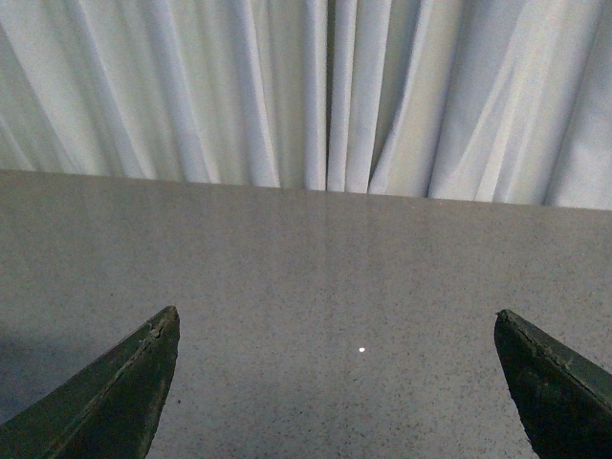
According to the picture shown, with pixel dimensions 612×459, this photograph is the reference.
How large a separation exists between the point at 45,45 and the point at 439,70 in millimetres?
665

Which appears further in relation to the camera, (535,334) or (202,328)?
(202,328)

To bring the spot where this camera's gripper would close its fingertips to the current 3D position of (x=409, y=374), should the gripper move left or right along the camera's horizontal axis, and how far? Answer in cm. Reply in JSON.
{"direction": "right", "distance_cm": 9.0}

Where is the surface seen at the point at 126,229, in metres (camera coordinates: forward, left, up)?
(0.595, 0.282, 0.006)

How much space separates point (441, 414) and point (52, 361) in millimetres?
379

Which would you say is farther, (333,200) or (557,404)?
(333,200)

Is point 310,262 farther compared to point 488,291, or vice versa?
point 310,262

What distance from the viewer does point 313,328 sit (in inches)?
16.23

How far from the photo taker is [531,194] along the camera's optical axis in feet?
2.069

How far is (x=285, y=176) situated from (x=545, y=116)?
42.7 centimetres

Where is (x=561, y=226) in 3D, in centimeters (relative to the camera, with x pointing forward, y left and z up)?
(57.2, -38.7, 1.2)

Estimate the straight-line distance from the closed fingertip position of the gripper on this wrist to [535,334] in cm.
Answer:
4.7

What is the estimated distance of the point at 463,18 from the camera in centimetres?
50.2

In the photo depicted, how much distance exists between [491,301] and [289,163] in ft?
1.355

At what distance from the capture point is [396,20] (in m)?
0.512

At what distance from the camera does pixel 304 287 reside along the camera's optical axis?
0.469 meters

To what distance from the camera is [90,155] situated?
30.58 inches

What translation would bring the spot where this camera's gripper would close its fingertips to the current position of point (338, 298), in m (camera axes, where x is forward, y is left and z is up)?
(0.351, -0.030, -0.054)

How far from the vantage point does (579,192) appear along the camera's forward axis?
0.586 meters

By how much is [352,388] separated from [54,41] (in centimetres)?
75.2

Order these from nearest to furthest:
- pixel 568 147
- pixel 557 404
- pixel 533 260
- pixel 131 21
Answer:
1. pixel 557 404
2. pixel 533 260
3. pixel 568 147
4. pixel 131 21

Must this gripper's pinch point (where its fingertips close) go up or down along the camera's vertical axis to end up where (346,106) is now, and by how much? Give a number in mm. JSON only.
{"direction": "up", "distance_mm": 220}

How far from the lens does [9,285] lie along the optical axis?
48.4 cm

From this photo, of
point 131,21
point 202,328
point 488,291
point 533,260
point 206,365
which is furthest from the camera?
point 131,21

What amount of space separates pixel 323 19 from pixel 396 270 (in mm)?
361

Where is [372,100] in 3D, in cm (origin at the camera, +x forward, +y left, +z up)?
(56.9, -9.9, 20.0)

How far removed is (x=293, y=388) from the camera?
1.149ft
